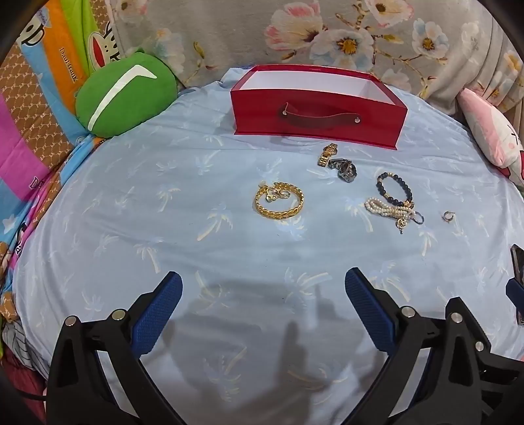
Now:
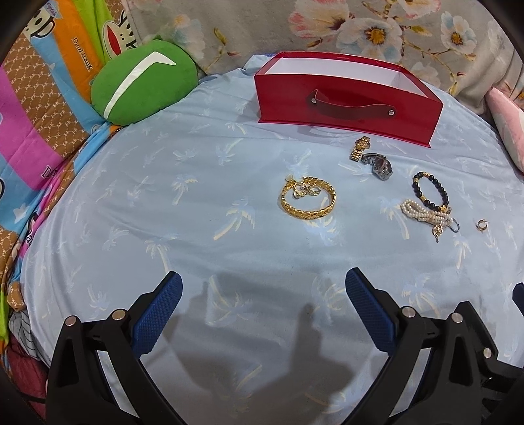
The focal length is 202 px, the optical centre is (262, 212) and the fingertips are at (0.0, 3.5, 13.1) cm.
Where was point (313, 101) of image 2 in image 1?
[284, 113]
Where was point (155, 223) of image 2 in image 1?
[143, 229]
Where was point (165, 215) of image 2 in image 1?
[150, 222]
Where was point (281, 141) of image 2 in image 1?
[254, 151]
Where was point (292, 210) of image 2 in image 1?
[265, 212]
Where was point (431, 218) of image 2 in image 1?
[394, 212]
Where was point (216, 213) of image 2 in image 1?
[198, 218]
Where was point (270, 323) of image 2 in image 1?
[250, 309]
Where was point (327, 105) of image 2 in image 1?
[296, 116]
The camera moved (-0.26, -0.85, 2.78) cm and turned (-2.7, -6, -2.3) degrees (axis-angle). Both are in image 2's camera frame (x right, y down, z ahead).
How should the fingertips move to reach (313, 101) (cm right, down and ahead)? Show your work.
Match in image 1: (284, 113)
Lens distortion: too large to triangulate
Estimated depth ≈ 27.7 cm
Right of the camera ≈ 8.2 cm
Down from the camera ≈ -17.6 cm
Offset = (right, down, depth) - fingertips = (8.2, -17.6, 27.7) - (0.0, 3.5, 13.1) = (8.2, -21.1, 14.6) cm
Would closing now pinch that exact spot? no
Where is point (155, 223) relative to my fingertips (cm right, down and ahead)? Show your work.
Match in image 1: (143, 229)
Lens distortion: too large to triangulate
Estimated depth ≈ 22.0 cm
Right of the camera ≈ -12.9 cm
Down from the camera ≈ 1.4 cm
Offset = (right, down, depth) - fingertips = (-12.9, 1.4, 22.0) - (0.0, 3.5, 13.1) = (-12.9, -2.1, 8.9) cm
Would closing now pinch that exact spot? no
